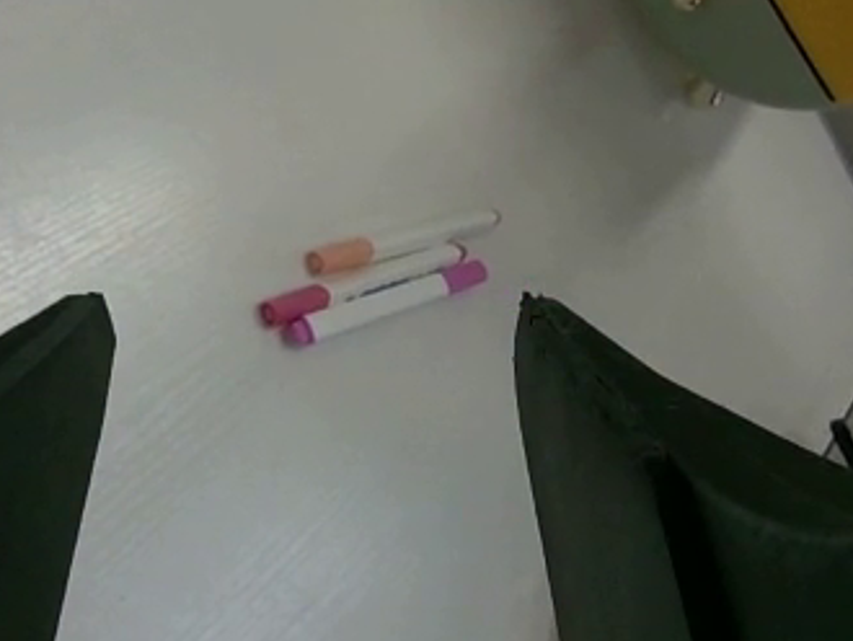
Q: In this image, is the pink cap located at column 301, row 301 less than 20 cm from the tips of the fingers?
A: Nope
